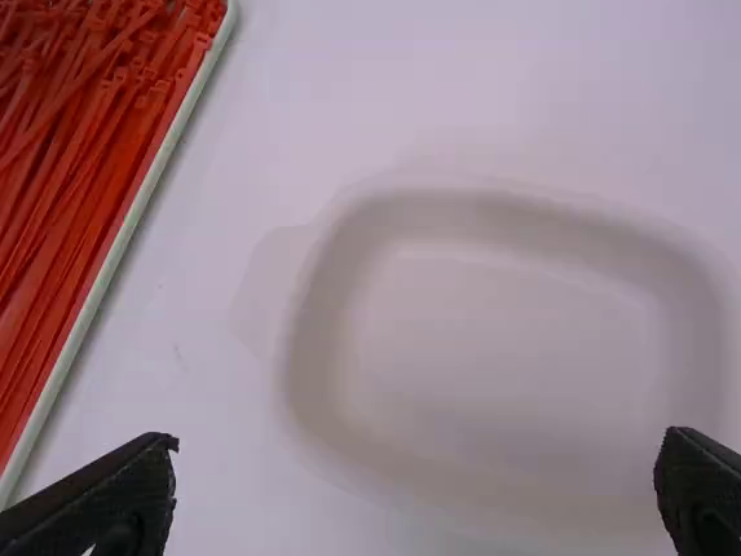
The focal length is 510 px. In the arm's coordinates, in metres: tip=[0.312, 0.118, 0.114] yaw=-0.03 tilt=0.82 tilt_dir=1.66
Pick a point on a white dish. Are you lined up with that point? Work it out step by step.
White dish: at (501, 344)
Where the gripper would land, going straight down: (460, 461)
Offset right in the image: about 0.021 m
Offset up in the image: about 0.054 m
Image right, in the arm's axes = (cos(yaw), sin(yaw)) = (cos(-0.03), sin(-0.03)) = (1.000, -0.030)
Image up, in the arm's axes = (-sin(yaw), cos(yaw)) = (0.030, 1.000)
Move = offset right * image right + offset up * image up = 0.021 * (1.000, -0.030) + 0.054 * (0.030, 1.000) = (0.023, 0.053) m
New position = tip + move = (0.312, 0.118) + (0.023, 0.053) = (0.335, 0.171) m
Length of the move = sqrt(0.023^2 + 0.053^2) = 0.058 m
Lined up (within 0.02 m)? 0.058 >= 0.02, so no
